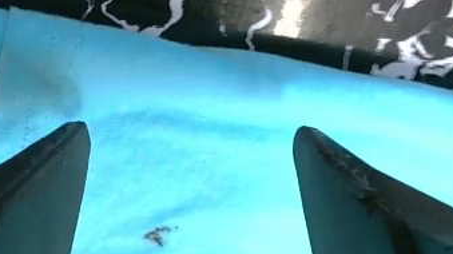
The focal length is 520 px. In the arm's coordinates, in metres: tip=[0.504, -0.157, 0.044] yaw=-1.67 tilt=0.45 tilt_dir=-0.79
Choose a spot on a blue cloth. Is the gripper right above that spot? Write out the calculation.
Blue cloth: pixel (193, 126)
Spot straight below the gripper: (172, 98)
Gap right in the image ≈ 0.007 m
Gap up in the image ≈ -0.012 m
Image right, in the arm's axes = (cos(yaw), sin(yaw)) = (cos(-1.67), sin(-1.67)) = (-0.099, -0.995)
Image up, in the arm's axes = (-sin(yaw), cos(yaw)) = (0.995, -0.099)
Move = gap right × image right + gap up × image up = 0.007 × (-0.099, -0.995) + (-0.012) × (0.995, -0.099) = (-0.013, -0.006) m
Target = tip + move = (0.504, -0.157) + (-0.013, -0.006) = (0.491, -0.163) m
Distance to move = √((-0.013)² + (-0.006)²) = 0.014 m
Lined up (within 0.02 m)? 0.014 < 0.02, so yes
